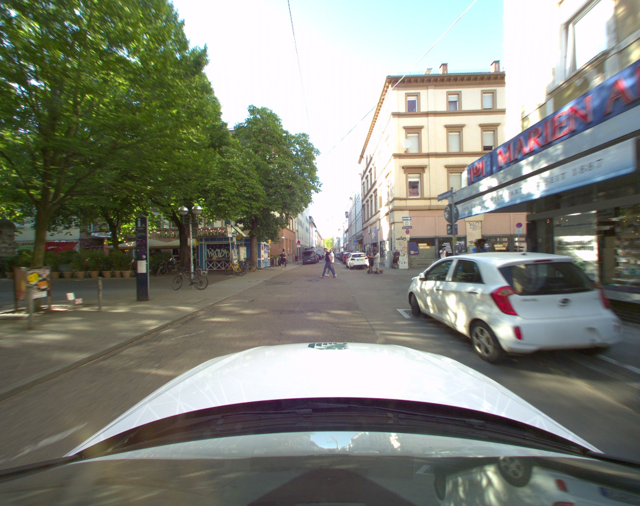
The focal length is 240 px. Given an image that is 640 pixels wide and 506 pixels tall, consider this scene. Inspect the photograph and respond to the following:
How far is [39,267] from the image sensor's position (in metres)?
6.76

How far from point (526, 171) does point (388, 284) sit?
7.13m

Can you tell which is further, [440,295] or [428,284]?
[428,284]

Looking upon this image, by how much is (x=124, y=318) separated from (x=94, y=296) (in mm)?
5472

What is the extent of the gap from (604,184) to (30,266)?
610 inches

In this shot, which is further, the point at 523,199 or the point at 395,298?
the point at 395,298

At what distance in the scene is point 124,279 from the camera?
16.4 m

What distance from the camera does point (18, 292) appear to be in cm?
676

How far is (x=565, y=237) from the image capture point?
5.99 m

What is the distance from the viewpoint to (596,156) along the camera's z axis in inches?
145

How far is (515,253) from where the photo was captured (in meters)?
3.59

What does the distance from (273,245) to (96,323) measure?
2729 cm

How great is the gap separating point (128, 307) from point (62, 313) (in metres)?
1.41

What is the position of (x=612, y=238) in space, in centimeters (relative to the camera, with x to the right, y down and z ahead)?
(637, -28, 530)

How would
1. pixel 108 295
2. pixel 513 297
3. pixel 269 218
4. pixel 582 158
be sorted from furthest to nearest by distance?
pixel 269 218 > pixel 108 295 > pixel 582 158 > pixel 513 297

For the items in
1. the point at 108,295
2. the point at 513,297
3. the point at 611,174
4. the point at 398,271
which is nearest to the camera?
the point at 513,297

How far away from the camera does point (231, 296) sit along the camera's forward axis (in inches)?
358

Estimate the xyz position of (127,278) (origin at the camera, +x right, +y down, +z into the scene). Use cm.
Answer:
(-1352, 185, 1643)

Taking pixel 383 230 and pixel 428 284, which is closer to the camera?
pixel 428 284

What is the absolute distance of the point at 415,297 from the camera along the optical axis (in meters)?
5.62

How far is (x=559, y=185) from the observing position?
14.0ft

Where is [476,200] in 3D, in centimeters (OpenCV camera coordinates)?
(423, -140, 665)

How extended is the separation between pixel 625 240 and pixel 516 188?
2.51 m
